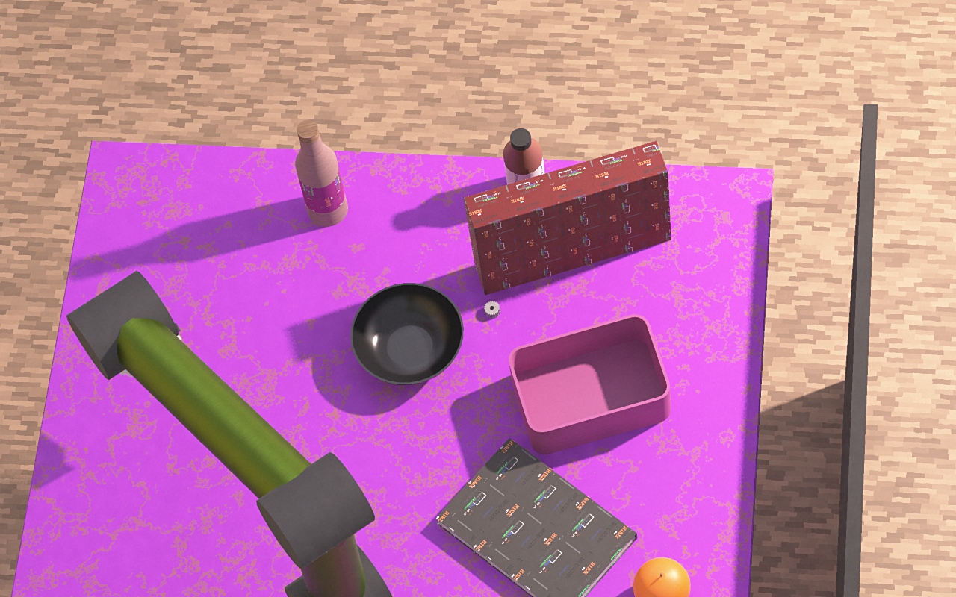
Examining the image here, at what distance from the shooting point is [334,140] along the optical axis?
527.7 centimetres

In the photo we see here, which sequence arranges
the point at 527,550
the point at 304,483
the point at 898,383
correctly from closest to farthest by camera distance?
the point at 304,483, the point at 527,550, the point at 898,383

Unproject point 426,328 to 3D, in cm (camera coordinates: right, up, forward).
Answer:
(-7.3, -4.3, 427.6)

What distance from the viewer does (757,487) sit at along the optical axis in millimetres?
4906

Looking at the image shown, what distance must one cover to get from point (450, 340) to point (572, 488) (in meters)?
0.292

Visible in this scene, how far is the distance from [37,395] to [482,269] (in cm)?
116.6

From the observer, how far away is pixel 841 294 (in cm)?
505.7

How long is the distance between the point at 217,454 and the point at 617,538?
2.173 feet

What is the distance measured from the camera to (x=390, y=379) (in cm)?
422.2

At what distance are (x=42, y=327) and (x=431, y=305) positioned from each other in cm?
111.3

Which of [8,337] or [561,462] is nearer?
[561,462]

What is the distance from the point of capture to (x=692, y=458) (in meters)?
4.154

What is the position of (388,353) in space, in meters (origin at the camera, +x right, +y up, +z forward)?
(-0.128, -0.079, 4.263)

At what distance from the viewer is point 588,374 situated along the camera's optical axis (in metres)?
4.224

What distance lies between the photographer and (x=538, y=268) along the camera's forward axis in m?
4.274

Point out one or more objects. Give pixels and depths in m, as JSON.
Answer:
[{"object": "gear", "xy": [492, 310], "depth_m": 4.272}, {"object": "book", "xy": [535, 526], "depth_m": 4.104}]

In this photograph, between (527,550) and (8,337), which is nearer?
(527,550)

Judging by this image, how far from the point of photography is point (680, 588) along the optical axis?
4001mm
